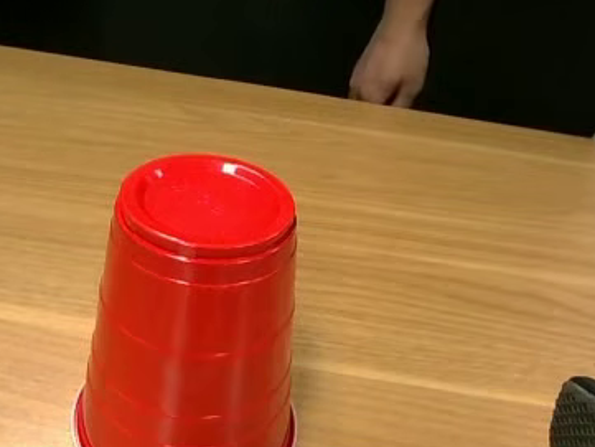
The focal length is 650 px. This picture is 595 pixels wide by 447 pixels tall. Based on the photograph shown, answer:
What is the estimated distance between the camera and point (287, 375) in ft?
0.82

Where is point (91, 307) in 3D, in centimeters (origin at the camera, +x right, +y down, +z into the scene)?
(-10.7, 4.3, 32.7)

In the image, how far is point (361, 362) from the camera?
330mm

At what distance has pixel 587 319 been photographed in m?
0.39

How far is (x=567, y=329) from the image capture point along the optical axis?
381mm

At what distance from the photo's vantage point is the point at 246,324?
8.36 inches

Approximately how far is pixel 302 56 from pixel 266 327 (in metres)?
0.58

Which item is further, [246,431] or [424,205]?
[424,205]

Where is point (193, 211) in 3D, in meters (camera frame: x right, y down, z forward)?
(-0.034, -0.004, 0.210)

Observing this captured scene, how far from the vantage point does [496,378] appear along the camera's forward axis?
1.105 feet

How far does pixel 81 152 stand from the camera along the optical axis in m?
0.46

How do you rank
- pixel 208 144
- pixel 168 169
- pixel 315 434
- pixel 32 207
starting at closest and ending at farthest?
pixel 168 169 < pixel 315 434 < pixel 32 207 < pixel 208 144

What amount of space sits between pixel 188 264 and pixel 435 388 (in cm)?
17.4

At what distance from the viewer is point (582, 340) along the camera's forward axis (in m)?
0.38

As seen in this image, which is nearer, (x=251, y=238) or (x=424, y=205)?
(x=251, y=238)

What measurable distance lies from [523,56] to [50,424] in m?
0.56

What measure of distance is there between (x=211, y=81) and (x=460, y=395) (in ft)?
1.29

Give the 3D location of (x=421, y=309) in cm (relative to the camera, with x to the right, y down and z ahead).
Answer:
(6.9, 4.8, 37.2)

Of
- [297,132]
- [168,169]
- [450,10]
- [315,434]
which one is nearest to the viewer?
[168,169]

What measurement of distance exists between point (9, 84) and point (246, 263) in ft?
1.38

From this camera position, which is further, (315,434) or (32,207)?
(32,207)

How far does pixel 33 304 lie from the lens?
322 mm

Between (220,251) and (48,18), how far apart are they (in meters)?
0.62
